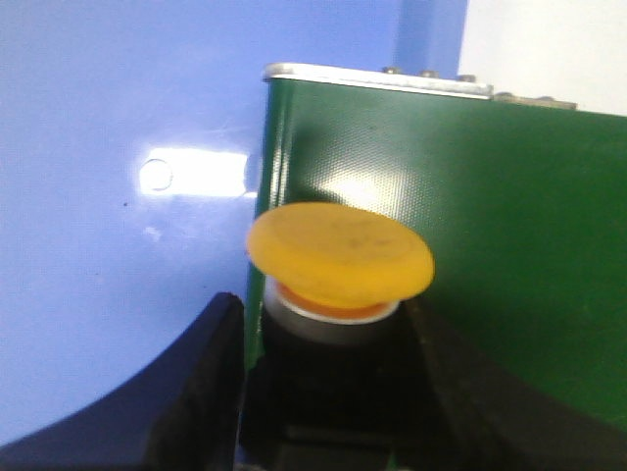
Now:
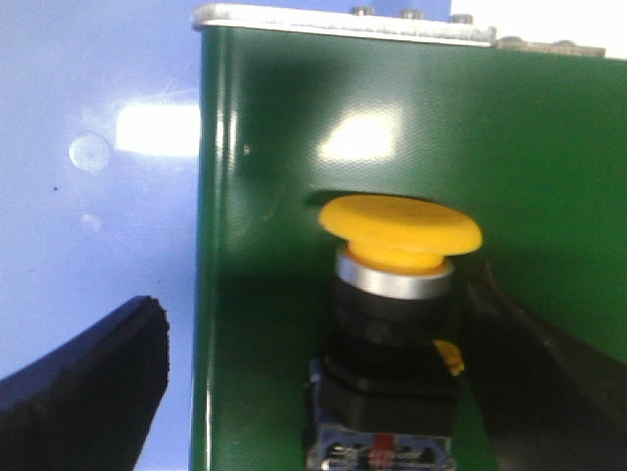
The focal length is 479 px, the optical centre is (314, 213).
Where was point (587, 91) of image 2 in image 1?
[562, 140]
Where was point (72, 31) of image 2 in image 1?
[151, 78]
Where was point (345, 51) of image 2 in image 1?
[377, 102]
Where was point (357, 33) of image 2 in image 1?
[387, 87]
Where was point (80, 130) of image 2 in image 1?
[151, 156]
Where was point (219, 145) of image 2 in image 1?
[277, 168]
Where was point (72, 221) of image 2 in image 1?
[136, 231]
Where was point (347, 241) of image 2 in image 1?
moved
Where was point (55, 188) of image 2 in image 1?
[125, 204]
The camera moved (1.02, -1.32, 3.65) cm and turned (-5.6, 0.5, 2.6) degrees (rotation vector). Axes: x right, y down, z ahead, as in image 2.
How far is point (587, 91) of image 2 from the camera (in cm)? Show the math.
Match in image 1: (562, 140)
Lens distortion: small
Corrected for the turn = (562, 140) rotated by (5.6, -0.5, -2.6) degrees = (557, 80)
Parallax in x = 557 - 587 = -30 px
Pixels from centre = 557 - 314 = 243 px
Depth = (focal length * move right - pixels from centre * move ahead) / parallax = (479 * 1.02 - 243 * 3.65) / (-30) = (488.58 - 886.95) / (-30) = -398.37 / (-30) = 13.3 cm
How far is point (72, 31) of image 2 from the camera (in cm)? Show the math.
Match in image 1: (151, 78)
Lens distortion: small
Corrected for the turn = (151, 78) rotated by (5.6, -0.5, -2.6) degrees = (134, 33)
Parallax in x = 134 - 72 = 62 px
Pixels from centre = 134 - 314 = -180 px
Depth = (focal length * move right - pixels from centre * move ahead) / parallax = (479 * 1.02 - (-180) * 3.65) / 62 = (488.58 - (-657)) / 62 = 1145.58 / 62 = 18.5 cm
